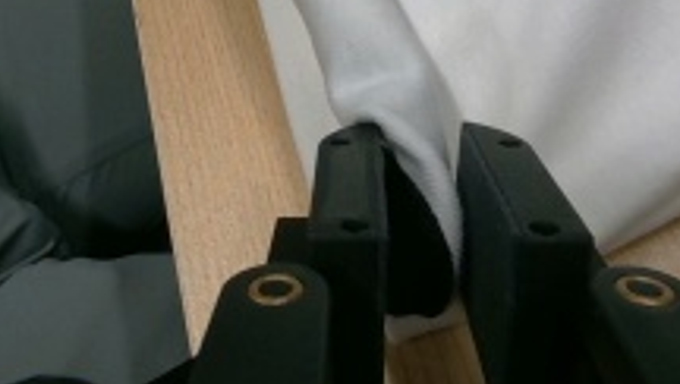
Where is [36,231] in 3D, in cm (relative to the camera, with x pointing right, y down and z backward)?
(-13.6, 1.7, -31.2)

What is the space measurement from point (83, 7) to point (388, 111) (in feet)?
1.02

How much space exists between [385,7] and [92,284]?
7.45 inches

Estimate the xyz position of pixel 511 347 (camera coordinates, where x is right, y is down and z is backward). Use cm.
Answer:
(1.9, 1.7, -7.5)

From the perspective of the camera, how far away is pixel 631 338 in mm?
61

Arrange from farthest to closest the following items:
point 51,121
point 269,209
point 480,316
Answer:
point 51,121 → point 269,209 → point 480,316

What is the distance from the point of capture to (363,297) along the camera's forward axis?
0.07 meters

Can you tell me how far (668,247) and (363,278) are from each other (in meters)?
0.06

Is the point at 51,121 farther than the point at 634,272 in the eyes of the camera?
Yes

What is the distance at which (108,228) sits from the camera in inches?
13.79

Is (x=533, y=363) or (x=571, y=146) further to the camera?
(x=571, y=146)

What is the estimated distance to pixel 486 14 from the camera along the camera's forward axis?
11.8cm

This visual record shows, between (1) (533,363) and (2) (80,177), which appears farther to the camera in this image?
(2) (80,177)

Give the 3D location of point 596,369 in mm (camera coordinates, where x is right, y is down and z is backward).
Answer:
(25, 17, -69)

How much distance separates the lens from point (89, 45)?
35.3 cm

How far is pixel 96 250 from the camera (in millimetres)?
352

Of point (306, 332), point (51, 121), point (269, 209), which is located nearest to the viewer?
point (306, 332)

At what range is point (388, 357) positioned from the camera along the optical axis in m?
0.09

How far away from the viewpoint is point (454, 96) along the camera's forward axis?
106 mm

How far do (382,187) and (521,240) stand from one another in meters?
0.02

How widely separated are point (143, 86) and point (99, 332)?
0.15 m

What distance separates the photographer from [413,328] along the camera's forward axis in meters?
0.09

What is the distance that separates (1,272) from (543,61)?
26.2 centimetres
